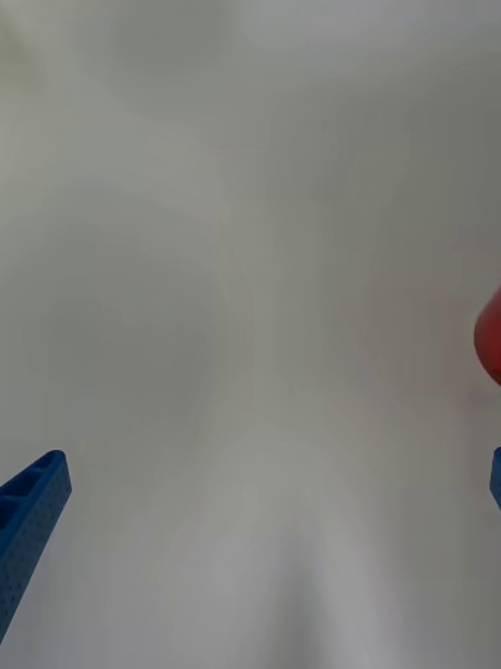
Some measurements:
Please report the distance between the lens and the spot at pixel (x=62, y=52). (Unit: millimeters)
It's 428 mm away.
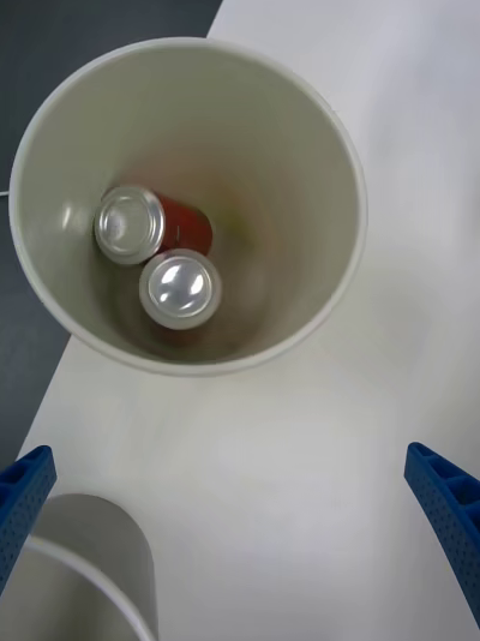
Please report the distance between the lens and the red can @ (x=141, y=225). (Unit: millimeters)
It's 372 mm away.
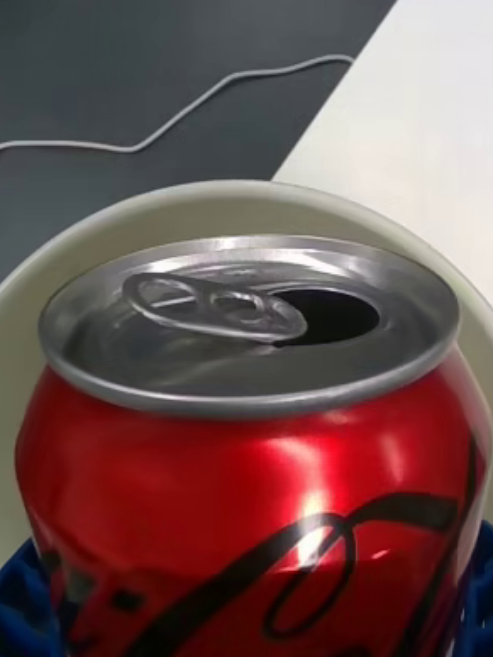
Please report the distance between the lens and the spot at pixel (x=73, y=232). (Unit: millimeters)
It's 228 mm away.
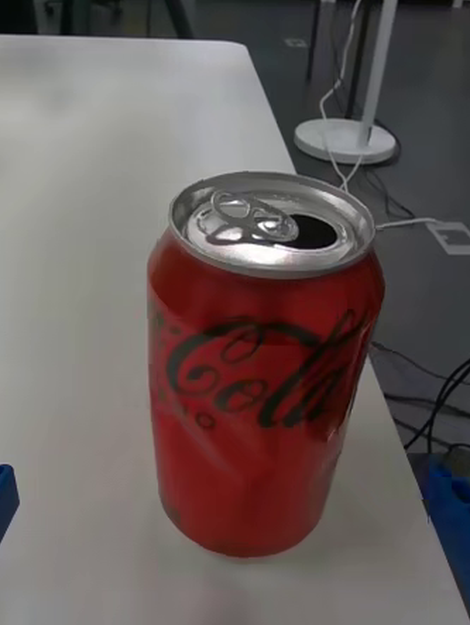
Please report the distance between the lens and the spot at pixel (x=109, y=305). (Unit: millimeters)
It's 322 mm away.
